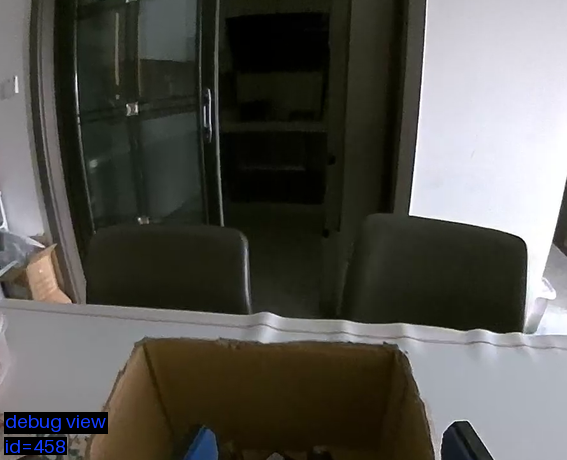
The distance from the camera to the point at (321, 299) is 1.8 m.
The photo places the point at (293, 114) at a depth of 2.9 m.
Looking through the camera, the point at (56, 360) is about 0.5 m away.
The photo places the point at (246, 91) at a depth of 2.9 m.
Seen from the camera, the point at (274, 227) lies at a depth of 3.0 m.
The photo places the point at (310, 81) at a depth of 2.8 m.
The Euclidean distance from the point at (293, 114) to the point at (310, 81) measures 0.3 m.
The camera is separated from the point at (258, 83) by 2.9 m.
